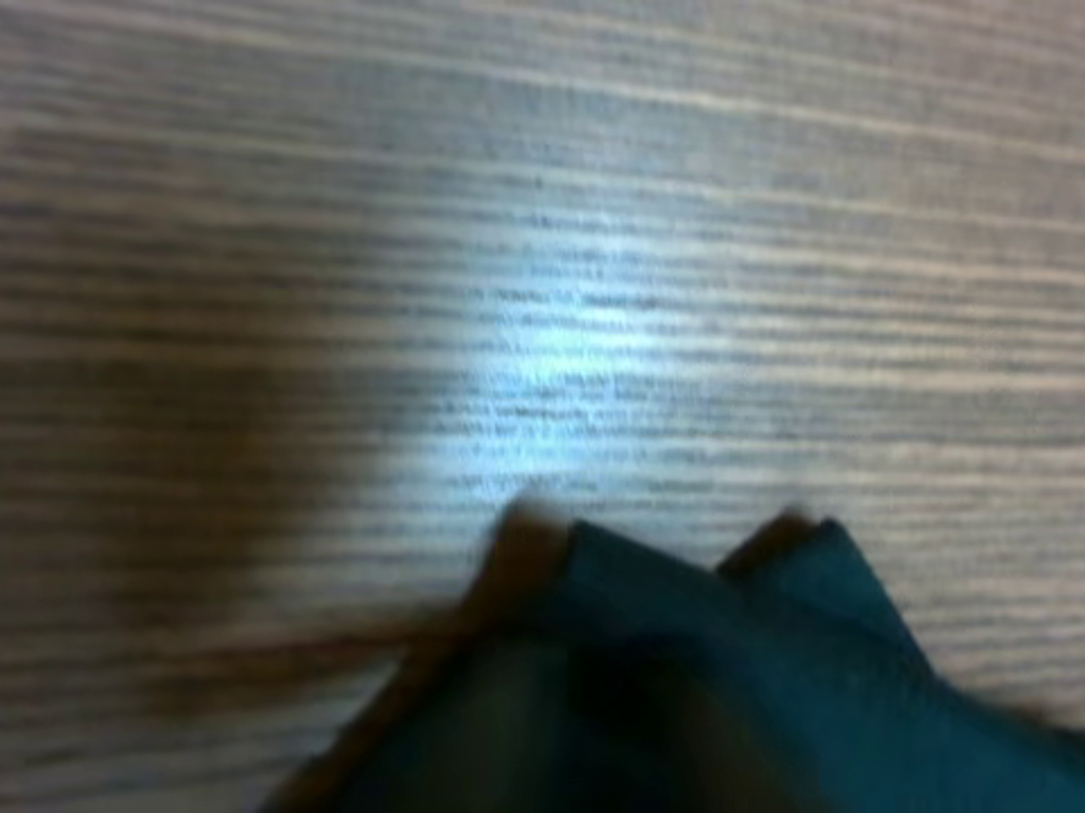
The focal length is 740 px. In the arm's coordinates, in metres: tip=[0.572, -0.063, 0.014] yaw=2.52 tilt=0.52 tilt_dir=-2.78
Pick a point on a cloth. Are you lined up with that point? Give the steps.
Cloth: pixel (686, 647)
Where the gripper would land: (579, 644)
Error right in the image ~ 0.016 m
Error up in the image ~ -0.001 m
Image right, in the arm's axes = (cos(yaw), sin(yaw)) = (cos(2.52), sin(2.52)) = (-0.813, 0.582)
Image up, in the arm's axes = (-sin(yaw), cos(yaw)) = (-0.582, -0.813)
Move = error right * image right + error up * image up = 0.016 * (-0.813, 0.582) + (-0.001) * (-0.582, -0.813) = (-0.012, 0.010) m
Target = tip + move = (0.572, -0.063) + (-0.012, 0.010) = (0.560, -0.053) m
Length of the move = sqrt((-0.012)**2 + 0.010**2) = 0.016 m
Lined up (within 0.02 m)? 0.016 < 0.02, so yes
